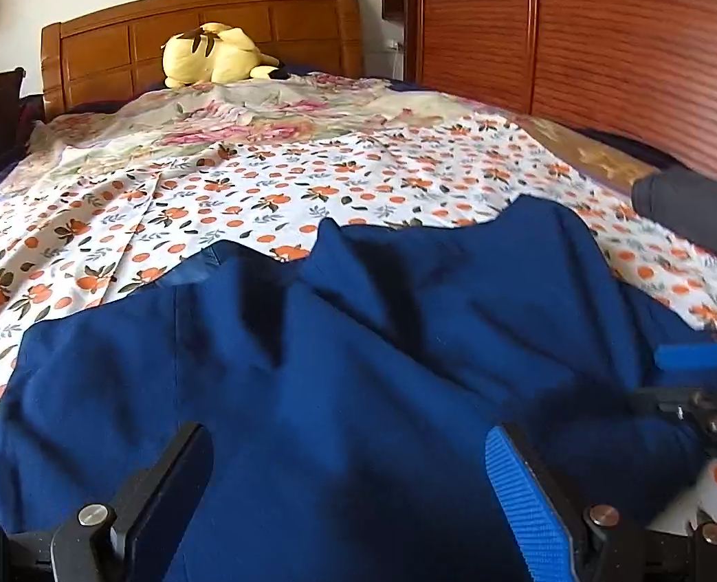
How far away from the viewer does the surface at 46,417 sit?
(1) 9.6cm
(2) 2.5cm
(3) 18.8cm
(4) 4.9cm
3
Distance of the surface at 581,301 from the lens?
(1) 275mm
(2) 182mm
1
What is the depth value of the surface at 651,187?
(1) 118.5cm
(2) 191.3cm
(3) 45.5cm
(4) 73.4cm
3
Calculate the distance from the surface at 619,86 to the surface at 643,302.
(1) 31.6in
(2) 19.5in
1
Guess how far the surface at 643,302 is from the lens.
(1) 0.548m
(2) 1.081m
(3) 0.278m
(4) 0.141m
3
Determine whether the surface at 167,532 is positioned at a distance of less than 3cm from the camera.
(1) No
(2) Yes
1
